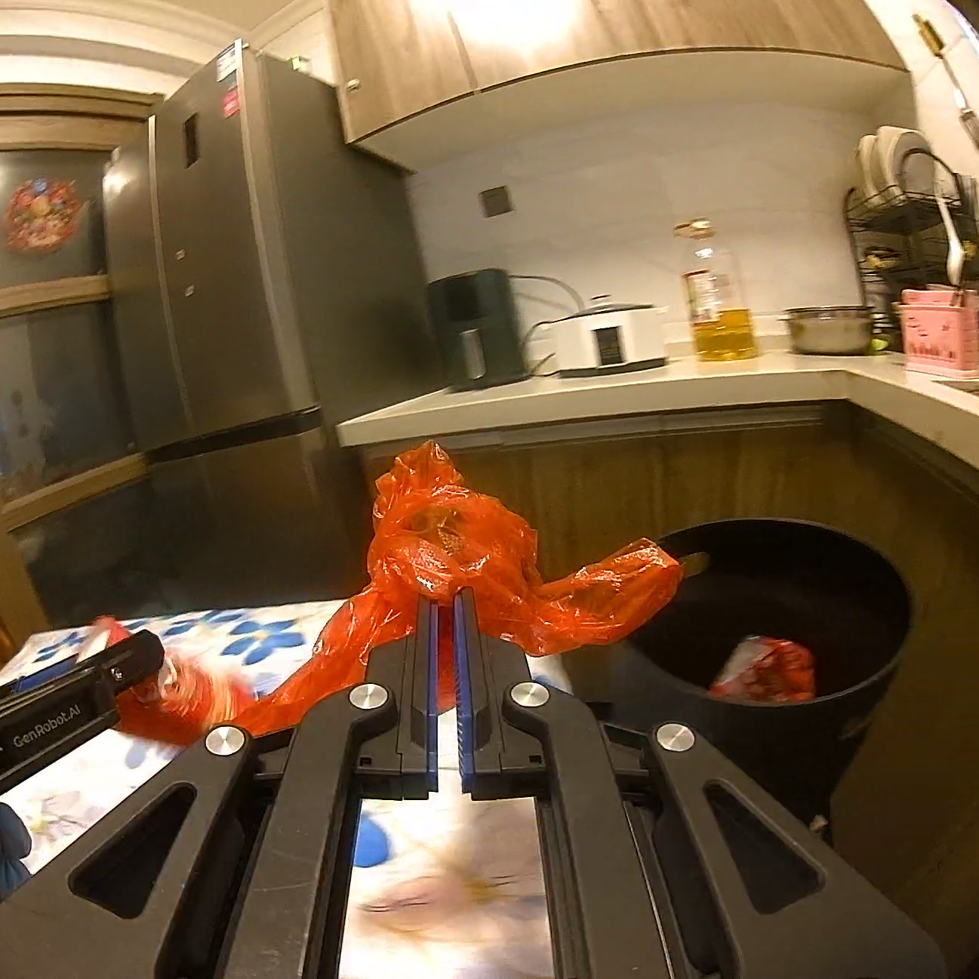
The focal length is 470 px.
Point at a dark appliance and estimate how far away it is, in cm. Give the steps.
Location: (474, 312)
Endpoints: (436, 338), (517, 321)
Span in pixels = sqrt((517 - 436)**2 + (338 - 321)**2) = 83 px
Physical span ~ 21.2 cm
Depth = focal length * physical span / span in pixels = 470 * 21.2 / 83 = 120.0 cm
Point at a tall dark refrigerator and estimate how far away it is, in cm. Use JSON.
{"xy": [268, 281], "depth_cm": 79.5}
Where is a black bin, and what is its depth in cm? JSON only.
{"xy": [809, 585], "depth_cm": 29.7}
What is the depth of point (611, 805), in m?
0.055
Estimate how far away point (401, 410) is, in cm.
97.7
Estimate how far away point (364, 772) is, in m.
0.070
